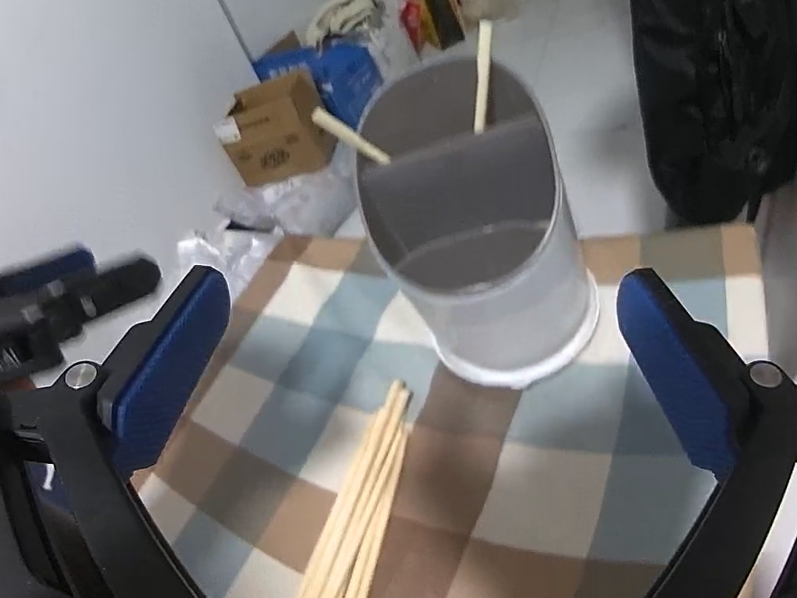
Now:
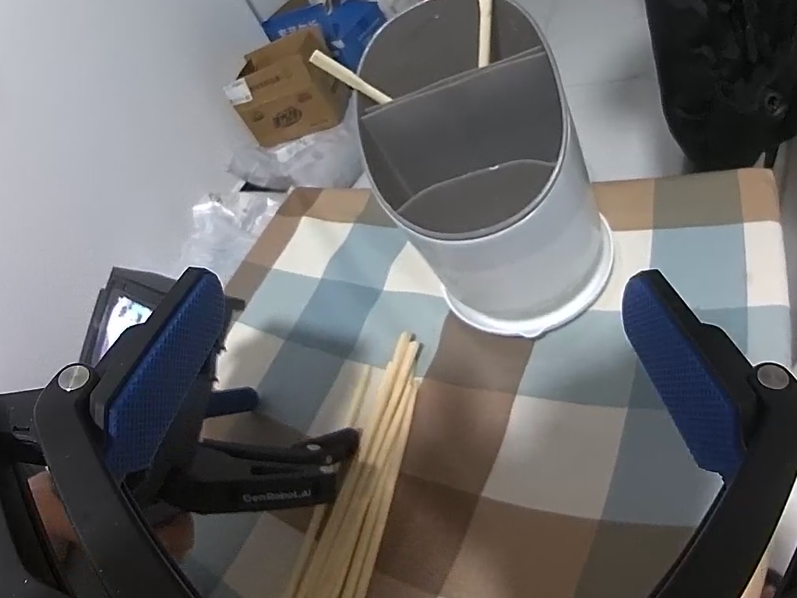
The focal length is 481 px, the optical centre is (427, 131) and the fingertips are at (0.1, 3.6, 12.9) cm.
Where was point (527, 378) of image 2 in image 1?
[515, 425]
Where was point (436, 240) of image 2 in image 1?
[431, 296]
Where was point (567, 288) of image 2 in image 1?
[555, 340]
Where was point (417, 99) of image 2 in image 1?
[415, 161]
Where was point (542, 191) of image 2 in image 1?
[535, 251]
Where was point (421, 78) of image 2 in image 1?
[419, 139]
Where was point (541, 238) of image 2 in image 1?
[532, 294]
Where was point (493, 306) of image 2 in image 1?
[483, 358]
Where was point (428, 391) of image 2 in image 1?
[418, 436]
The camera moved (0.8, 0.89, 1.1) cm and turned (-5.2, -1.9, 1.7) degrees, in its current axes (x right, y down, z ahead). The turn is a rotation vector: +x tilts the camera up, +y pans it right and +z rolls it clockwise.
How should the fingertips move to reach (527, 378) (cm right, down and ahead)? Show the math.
In image 1: (515, 425)
Lens distortion: too large to triangulate
Depth by eye ≈ 24.6 cm
Right of the camera ≈ 5.7 cm
Down from the camera ≈ 14.1 cm
From the fingertips = (right, down, depth) - fingertips = (5.7, 14.1, 24.6) - (0.1, 3.6, 12.9) = (5.6, 10.5, 11.7) cm
Between the fingers? no
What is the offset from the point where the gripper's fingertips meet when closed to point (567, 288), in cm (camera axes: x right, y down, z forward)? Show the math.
In image 1: (555, 340)
Lens distortion: too large to triangulate
Depth by eye ≈ 25.3 cm
Right of the camera ≈ 7.9 cm
Down from the camera ≈ 8.8 cm
From the fingertips = (right, down, depth) - fingertips = (7.9, 8.8, 25.3) - (0.1, 3.6, 12.9) = (7.8, 5.2, 12.4) cm
Between the fingers? no
